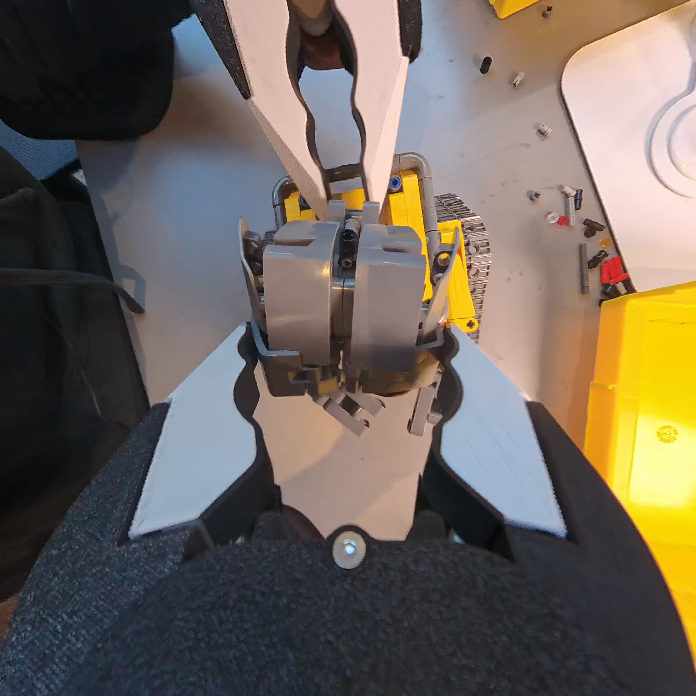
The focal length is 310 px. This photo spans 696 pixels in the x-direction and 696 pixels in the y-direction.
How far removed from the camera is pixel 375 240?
0.368 feet

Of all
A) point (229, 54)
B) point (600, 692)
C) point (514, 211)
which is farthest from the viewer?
point (514, 211)

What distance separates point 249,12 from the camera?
123 millimetres

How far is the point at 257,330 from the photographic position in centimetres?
12.3

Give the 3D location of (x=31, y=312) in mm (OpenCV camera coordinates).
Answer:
(-246, -27, 243)

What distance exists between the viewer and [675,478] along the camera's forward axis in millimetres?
248

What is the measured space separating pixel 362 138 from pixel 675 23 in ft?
1.045

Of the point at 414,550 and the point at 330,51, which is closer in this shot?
the point at 414,550

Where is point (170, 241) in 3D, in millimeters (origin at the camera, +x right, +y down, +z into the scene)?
(-172, -103, 302)

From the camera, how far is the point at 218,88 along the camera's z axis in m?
0.294

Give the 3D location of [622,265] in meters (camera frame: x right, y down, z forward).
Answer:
(0.231, -0.069, 0.254)

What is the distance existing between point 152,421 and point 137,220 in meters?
0.309

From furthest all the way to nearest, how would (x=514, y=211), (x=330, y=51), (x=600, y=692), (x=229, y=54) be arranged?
(x=514, y=211), (x=330, y=51), (x=229, y=54), (x=600, y=692)

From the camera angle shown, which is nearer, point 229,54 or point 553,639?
point 553,639

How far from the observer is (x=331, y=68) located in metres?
0.186

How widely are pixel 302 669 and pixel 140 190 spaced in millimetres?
384

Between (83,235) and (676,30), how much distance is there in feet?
1.773

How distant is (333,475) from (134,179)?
1.135 ft

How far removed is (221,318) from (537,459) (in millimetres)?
286

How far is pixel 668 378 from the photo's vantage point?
24.8 centimetres

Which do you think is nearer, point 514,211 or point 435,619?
point 435,619

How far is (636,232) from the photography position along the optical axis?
0.250m

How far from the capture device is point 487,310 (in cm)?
26.8
